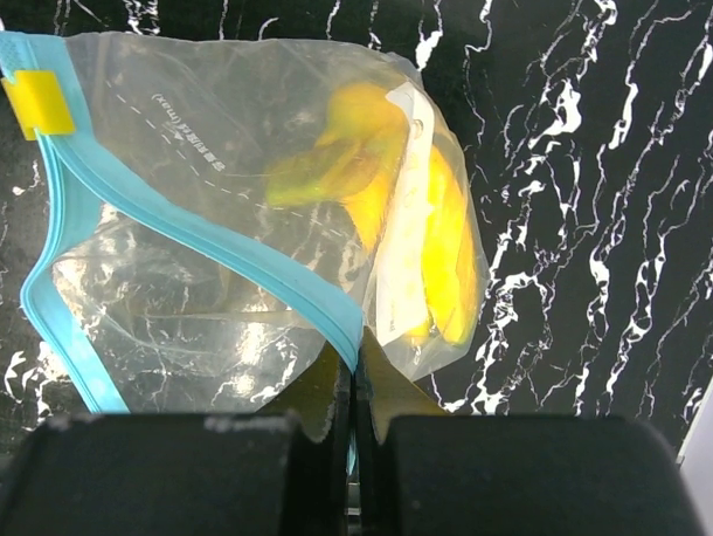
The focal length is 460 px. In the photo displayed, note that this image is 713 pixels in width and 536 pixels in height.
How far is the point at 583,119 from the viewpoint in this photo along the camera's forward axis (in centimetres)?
36.3

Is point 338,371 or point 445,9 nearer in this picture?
point 338,371

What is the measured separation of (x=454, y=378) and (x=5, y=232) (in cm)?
35.0

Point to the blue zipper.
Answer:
(213, 236)

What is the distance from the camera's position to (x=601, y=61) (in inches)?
13.97

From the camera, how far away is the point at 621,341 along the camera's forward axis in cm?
42.4

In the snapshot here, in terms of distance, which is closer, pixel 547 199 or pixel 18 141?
pixel 18 141

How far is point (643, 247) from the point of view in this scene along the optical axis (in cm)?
40.4

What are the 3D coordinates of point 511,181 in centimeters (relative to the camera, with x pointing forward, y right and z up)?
(36.3, 12.3, 6.8)

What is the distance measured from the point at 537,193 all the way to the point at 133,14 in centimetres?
31.2

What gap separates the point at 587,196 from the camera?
38.0 centimetres

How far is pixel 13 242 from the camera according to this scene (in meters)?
0.299

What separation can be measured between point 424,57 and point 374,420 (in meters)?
0.309

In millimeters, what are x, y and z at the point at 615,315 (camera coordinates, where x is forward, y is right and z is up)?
(415, 238, -43)

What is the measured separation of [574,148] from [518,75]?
76 millimetres

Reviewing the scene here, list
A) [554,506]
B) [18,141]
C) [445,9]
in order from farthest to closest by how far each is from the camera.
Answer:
[445,9] > [18,141] > [554,506]

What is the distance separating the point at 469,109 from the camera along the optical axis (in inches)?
13.46

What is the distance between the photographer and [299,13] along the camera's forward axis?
0.303 metres
